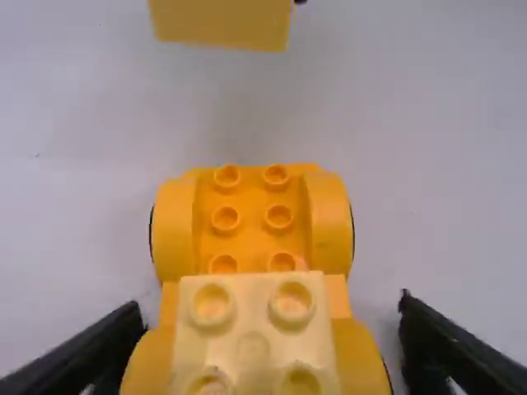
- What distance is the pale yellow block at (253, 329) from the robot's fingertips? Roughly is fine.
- Estimated at 3 cm.
